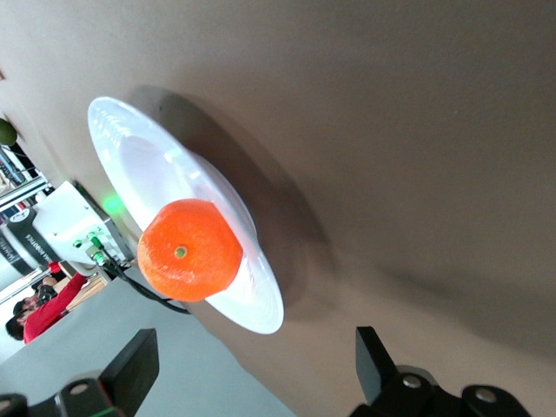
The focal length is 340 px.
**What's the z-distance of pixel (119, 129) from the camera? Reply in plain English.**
Looks like 240mm.

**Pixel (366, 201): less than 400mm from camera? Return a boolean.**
true

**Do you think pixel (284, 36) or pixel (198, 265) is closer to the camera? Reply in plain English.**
Pixel (284, 36) is closer.

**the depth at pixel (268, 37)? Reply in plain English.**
Close to 140mm.

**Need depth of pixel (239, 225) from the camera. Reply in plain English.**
That's 182mm.

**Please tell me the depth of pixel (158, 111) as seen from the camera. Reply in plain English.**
It's about 252mm away.

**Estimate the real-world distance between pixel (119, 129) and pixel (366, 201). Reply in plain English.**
Around 184mm, point to point.

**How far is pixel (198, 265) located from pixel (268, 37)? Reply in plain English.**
Approximately 142mm.

